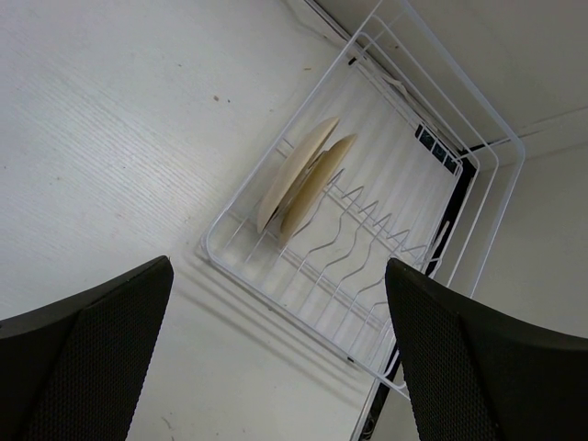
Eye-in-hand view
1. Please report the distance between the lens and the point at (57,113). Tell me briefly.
36.5 centimeters from the camera.
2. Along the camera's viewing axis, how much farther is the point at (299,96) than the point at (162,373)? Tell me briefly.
Roughly 11.6 centimeters.
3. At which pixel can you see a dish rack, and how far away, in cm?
(368,230), 52.6 centimeters
